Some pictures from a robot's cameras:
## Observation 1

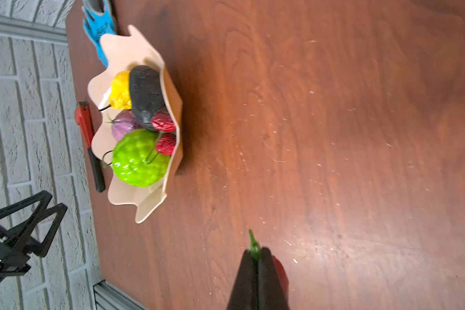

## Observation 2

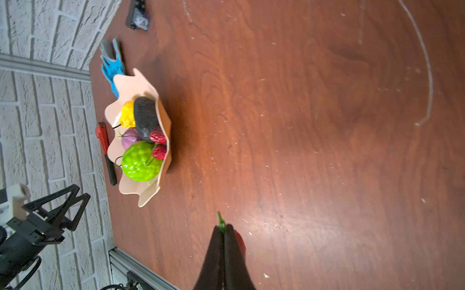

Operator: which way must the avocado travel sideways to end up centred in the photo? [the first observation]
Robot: Right.
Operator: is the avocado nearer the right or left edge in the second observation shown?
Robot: Left.
